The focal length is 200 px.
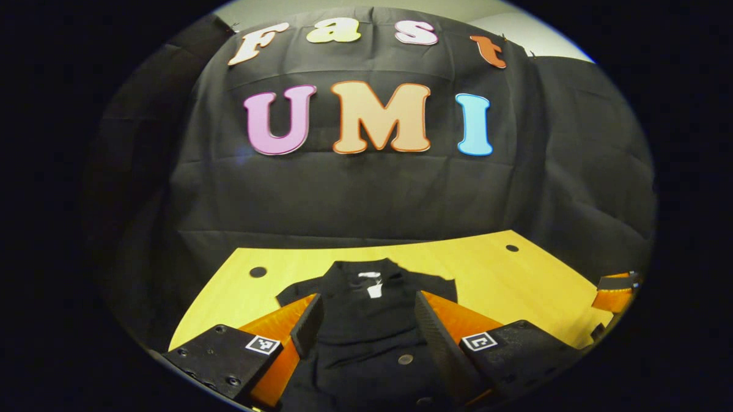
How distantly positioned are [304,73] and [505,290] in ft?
3.26

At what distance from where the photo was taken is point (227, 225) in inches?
26.09

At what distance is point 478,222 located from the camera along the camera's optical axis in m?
0.73

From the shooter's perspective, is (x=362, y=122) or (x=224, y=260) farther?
(x=224, y=260)

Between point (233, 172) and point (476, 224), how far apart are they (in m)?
1.02

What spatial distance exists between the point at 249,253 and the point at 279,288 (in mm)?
213

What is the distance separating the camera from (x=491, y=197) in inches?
27.23

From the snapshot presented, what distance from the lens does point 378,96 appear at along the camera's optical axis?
0.57 meters

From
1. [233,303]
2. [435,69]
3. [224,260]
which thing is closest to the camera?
[233,303]

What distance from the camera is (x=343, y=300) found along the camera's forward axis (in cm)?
34.0

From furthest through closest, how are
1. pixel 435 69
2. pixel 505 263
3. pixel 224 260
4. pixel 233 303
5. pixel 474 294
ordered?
pixel 224 260 → pixel 435 69 → pixel 505 263 → pixel 474 294 → pixel 233 303

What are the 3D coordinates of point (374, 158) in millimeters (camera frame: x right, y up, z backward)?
(27, 183, -634)

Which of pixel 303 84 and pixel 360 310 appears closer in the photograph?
pixel 360 310

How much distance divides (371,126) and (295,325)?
25.26 inches

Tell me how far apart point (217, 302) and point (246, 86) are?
85.3 cm

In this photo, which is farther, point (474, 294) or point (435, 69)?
point (435, 69)

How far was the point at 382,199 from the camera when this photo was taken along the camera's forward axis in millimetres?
679

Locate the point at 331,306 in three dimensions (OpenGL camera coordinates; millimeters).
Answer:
(-68, -217, -319)

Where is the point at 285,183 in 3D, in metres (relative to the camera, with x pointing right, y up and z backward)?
(-0.291, 0.094, -0.647)

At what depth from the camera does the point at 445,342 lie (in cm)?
6.4

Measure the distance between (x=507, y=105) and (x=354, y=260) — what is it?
3.102 feet

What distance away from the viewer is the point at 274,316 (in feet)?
0.29

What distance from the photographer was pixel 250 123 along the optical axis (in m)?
0.58
